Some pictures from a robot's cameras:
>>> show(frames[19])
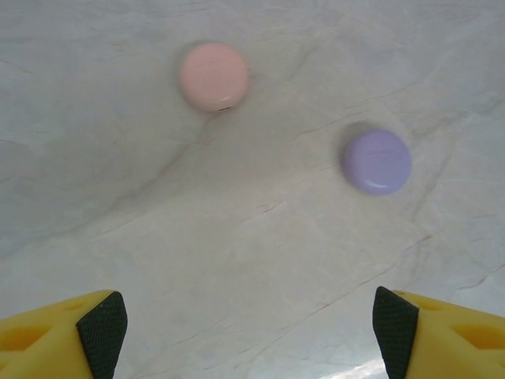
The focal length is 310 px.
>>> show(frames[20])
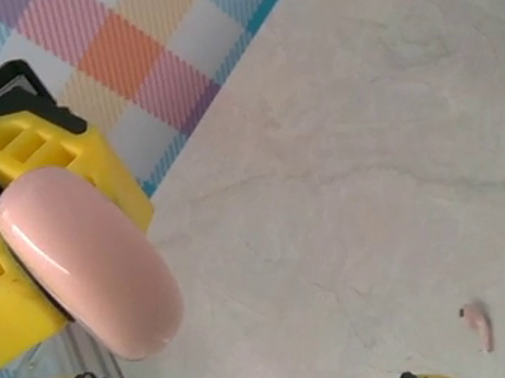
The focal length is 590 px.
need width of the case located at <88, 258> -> 0.023 m
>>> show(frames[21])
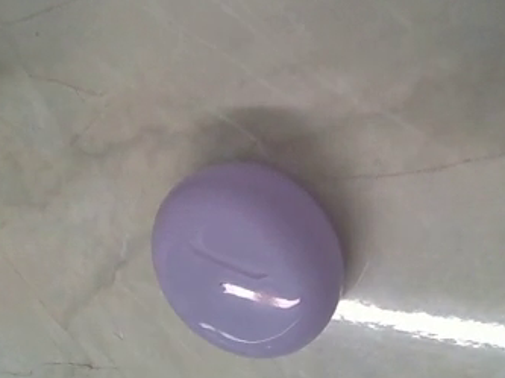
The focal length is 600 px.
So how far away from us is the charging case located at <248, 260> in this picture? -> 0.132 m
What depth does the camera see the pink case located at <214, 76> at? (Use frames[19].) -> 0.218 m
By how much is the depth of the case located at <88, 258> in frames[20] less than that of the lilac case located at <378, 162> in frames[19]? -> 0.112 m
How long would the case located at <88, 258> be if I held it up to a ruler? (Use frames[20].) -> 0.048 m
